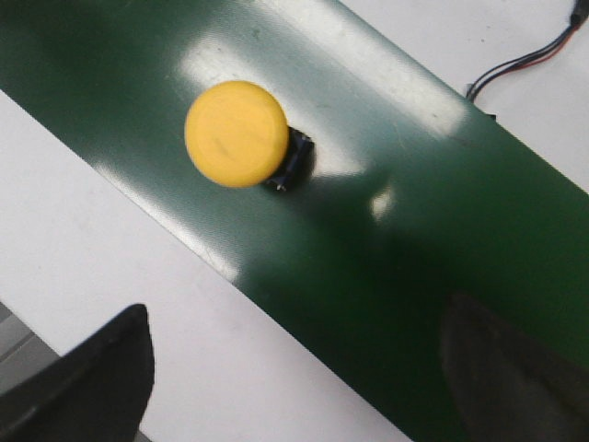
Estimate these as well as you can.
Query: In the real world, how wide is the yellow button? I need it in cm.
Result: 3.8
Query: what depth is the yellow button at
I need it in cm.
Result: 16.2
